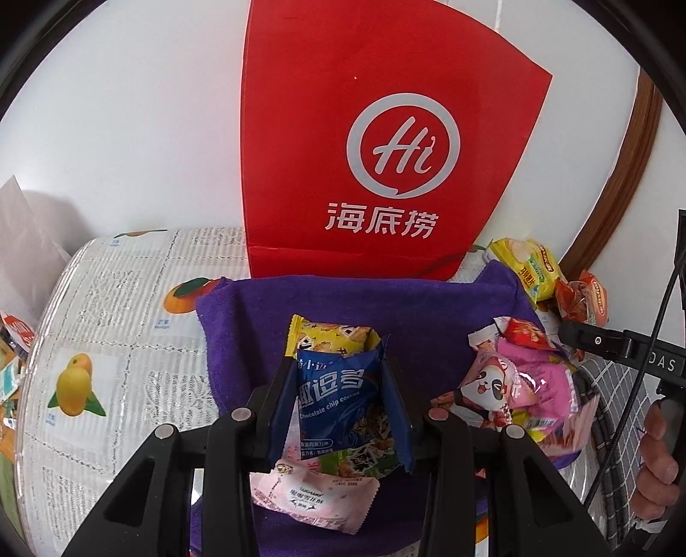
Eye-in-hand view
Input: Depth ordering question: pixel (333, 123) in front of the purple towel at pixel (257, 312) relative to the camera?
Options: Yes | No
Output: Yes
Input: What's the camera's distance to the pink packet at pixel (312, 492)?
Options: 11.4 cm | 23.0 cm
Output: 11.4 cm
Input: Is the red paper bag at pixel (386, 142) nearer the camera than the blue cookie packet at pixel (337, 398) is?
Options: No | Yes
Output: No
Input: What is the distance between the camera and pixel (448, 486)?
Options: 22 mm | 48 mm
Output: 48 mm
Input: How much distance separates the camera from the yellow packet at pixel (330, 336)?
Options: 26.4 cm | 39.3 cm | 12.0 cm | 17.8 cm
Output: 17.8 cm
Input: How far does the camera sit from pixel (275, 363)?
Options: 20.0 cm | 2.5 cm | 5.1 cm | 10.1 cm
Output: 20.0 cm
